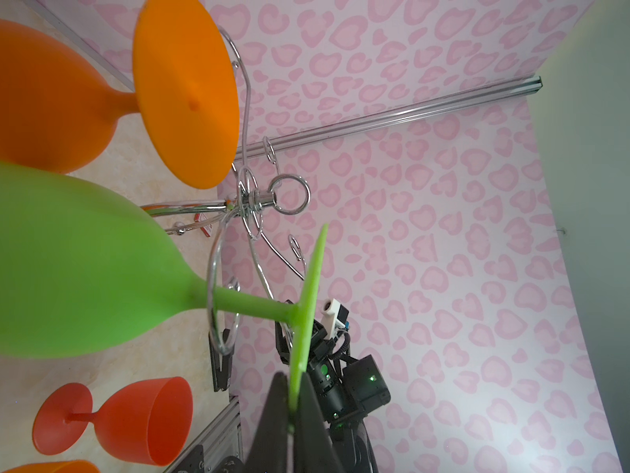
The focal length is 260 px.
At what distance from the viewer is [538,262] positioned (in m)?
0.762

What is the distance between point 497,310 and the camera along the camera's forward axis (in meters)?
0.759

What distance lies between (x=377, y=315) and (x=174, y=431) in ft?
1.940

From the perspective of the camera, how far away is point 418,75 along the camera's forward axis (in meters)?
0.698

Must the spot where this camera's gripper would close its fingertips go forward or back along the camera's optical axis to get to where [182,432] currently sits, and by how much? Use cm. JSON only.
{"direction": "forward", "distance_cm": 22.4}

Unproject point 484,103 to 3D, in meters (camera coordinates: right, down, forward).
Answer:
(0.472, -0.352, 0.801)

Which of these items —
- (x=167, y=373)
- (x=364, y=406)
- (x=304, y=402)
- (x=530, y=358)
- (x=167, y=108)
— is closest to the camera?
(x=304, y=402)

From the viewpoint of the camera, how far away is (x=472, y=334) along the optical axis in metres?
0.758

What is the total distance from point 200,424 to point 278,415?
2.271ft

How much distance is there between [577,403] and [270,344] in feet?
2.562

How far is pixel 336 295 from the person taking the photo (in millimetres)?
812

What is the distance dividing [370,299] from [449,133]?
20.10 inches

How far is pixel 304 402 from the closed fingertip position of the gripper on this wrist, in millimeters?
19

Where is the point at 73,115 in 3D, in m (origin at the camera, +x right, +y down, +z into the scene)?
(-0.131, -0.061, 0.130)

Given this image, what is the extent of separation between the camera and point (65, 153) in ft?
0.452

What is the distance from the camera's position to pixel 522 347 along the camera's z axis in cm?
74.2

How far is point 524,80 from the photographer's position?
77.4 centimetres

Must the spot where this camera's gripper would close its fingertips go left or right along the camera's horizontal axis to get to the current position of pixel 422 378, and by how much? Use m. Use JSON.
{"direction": "right", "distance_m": 0.299}

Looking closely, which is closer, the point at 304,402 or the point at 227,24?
the point at 304,402

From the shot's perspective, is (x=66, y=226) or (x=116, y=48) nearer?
(x=66, y=226)

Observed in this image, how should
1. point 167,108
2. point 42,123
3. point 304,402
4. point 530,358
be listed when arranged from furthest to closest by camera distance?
1. point 530,358
2. point 42,123
3. point 167,108
4. point 304,402

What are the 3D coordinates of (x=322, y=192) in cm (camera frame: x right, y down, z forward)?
(1.6, -13.2, 85.1)

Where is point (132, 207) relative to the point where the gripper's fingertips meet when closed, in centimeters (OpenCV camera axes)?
(-7.4, -6.3, 2.0)

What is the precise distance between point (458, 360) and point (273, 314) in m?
0.813

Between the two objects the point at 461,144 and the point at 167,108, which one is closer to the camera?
the point at 167,108

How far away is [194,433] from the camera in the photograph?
57.2 centimetres

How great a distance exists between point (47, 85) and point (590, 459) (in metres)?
1.113
